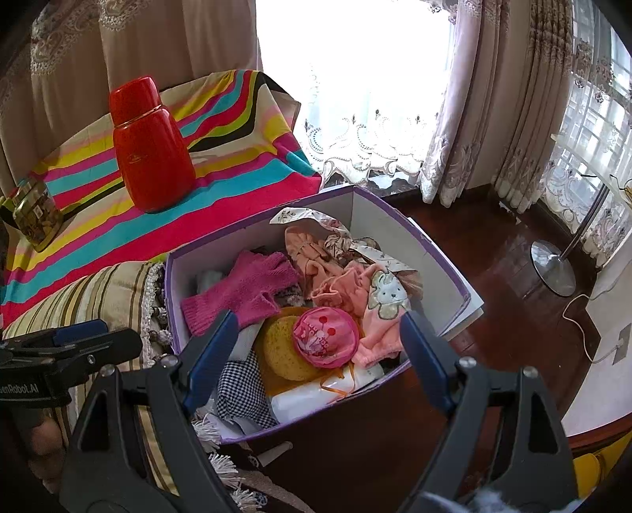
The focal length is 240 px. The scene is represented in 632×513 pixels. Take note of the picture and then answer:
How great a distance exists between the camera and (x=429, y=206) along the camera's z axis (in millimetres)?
1295

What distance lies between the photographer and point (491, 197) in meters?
1.369

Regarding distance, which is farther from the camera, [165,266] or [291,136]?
[291,136]

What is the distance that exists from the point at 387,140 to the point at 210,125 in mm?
820

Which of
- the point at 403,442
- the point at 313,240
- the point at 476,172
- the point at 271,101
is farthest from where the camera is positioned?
the point at 476,172

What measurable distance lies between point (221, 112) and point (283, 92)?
0.227m

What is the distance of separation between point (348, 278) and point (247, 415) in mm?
199

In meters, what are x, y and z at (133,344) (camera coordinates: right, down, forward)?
(-0.106, 0.056, 0.101)

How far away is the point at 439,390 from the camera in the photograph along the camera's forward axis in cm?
6.6

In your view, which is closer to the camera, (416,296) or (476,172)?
(416,296)

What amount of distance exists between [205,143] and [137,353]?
54.5 cm

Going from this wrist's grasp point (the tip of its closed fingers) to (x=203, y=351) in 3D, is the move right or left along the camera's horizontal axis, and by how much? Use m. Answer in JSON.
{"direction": "left", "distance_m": 0.044}

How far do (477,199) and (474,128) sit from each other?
2.287 feet

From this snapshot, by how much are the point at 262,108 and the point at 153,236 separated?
0.329m

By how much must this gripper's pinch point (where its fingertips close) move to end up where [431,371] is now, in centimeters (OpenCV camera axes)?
(4.0, 0.9, -5.4)

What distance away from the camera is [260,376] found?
9.28 inches

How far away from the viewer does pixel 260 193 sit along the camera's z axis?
37.3 cm

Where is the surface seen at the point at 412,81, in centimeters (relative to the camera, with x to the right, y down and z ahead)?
(41.5, -74.0, 84.4)

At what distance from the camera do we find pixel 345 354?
249 millimetres

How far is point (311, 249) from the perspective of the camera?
329mm

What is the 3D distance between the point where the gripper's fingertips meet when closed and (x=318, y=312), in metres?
0.144

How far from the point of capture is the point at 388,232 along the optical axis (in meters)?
0.344

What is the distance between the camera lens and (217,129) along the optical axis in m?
0.543

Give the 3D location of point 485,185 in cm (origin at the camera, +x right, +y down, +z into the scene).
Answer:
(112.1, -41.8, 133.4)

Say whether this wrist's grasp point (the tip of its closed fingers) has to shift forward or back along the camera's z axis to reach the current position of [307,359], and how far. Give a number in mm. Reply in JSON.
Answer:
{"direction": "forward", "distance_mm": 115}

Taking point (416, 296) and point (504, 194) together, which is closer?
point (416, 296)

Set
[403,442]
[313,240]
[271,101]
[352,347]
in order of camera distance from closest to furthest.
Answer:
[352,347], [313,240], [271,101], [403,442]
